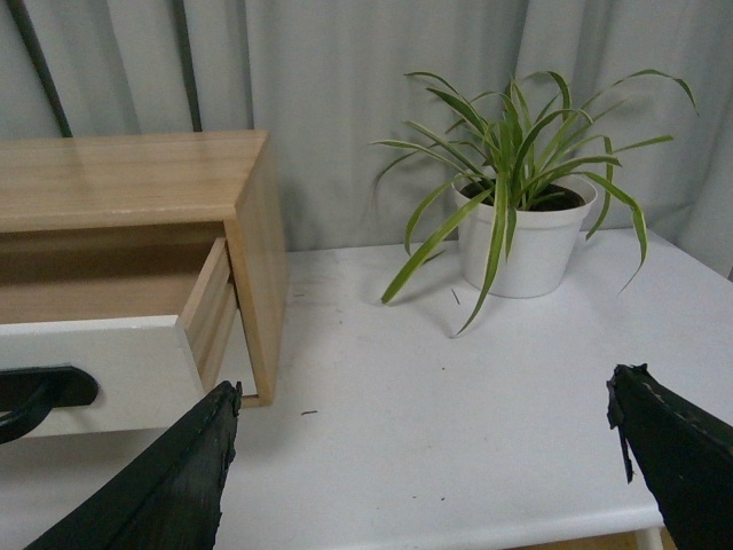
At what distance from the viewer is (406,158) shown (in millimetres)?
679

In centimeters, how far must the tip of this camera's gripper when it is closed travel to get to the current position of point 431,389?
39.1

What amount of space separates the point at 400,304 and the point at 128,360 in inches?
16.46

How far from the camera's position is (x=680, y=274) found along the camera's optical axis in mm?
658

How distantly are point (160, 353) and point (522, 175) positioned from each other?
515 mm

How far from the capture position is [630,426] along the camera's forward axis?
9.3cm

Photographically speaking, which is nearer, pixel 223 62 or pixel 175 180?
pixel 175 180

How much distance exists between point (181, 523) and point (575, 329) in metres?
0.559

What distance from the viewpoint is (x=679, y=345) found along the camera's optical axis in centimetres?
52.6

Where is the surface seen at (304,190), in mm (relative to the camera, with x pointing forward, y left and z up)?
(695, 96, 136)

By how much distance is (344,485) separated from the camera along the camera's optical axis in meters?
0.381

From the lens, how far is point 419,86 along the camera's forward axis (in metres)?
0.628

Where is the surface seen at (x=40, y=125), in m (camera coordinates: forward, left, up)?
(0.607, 0.439, 0.208)

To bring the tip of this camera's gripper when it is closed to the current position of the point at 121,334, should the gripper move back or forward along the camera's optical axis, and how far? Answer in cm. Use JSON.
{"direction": "forward", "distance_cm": 12.1}

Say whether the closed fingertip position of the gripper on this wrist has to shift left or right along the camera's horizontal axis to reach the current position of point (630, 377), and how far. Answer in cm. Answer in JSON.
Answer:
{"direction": "right", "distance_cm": 4.7}

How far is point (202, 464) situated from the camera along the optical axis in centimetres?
8.2

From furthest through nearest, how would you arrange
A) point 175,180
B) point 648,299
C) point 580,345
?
point 648,299 → point 580,345 → point 175,180

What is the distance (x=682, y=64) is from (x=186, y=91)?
683 mm

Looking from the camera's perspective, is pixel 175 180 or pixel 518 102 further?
pixel 518 102

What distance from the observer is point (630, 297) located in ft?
2.014

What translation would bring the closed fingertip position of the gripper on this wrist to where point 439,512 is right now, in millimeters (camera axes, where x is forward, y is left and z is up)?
(257, -49, -161)

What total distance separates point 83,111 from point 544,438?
67.9cm

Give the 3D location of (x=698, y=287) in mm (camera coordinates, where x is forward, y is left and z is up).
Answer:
(628, -460, -9)

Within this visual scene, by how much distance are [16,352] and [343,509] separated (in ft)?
0.829

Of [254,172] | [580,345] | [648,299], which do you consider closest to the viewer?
[254,172]

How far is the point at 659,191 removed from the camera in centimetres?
73.3
